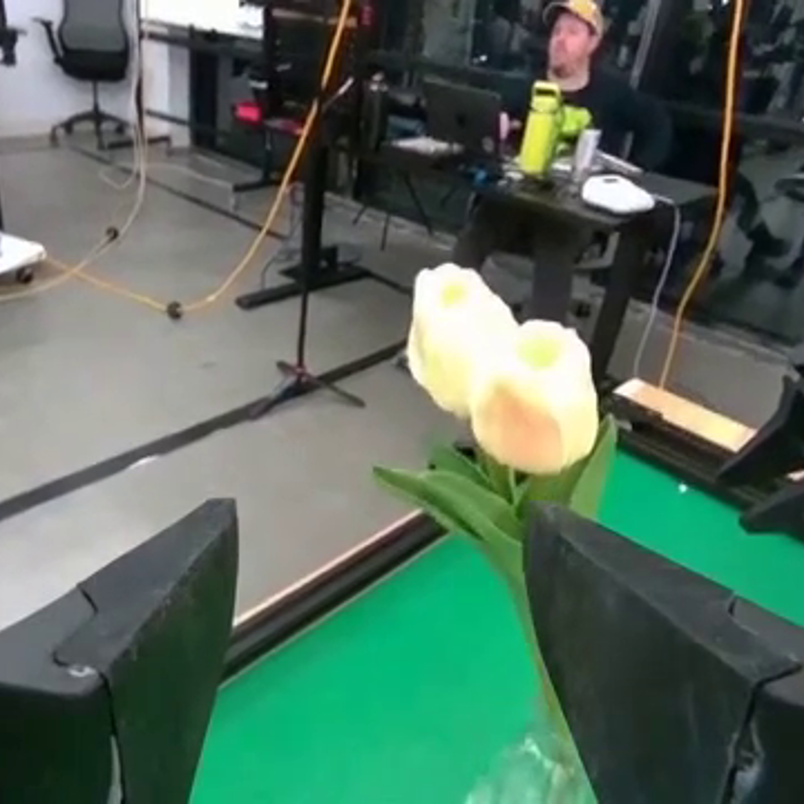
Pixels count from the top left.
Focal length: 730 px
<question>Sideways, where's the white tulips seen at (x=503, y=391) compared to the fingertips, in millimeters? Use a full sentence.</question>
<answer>For the fingers to line up with the white tulips seen at (x=503, y=391), the hand should shift 38 millimeters right.</answer>
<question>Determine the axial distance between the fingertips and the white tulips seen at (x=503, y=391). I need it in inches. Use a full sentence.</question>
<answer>The approach depth from the fingertips to the white tulips seen at (x=503, y=391) is about 3.3 inches.</answer>
